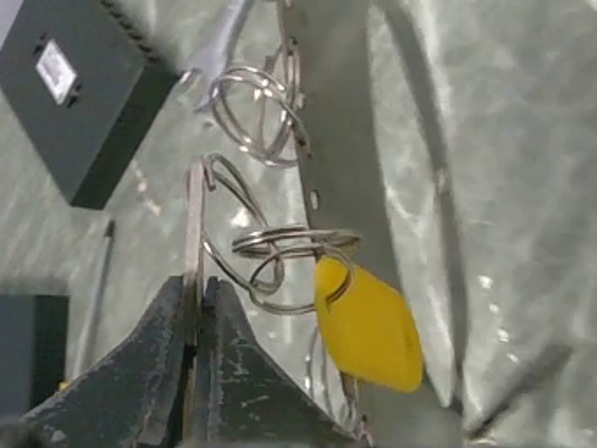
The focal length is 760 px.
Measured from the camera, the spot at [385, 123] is 0.335 metres away.
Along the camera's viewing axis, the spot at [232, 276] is 0.367 metres out.
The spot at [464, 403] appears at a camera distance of 0.297 metres.
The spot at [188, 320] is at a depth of 0.115 metres.
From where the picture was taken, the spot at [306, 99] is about 0.365 metres away.
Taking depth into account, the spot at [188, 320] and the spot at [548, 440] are 0.200 metres apart.
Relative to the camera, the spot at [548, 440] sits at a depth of 0.275 metres.
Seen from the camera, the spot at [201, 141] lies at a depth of 0.411 metres.
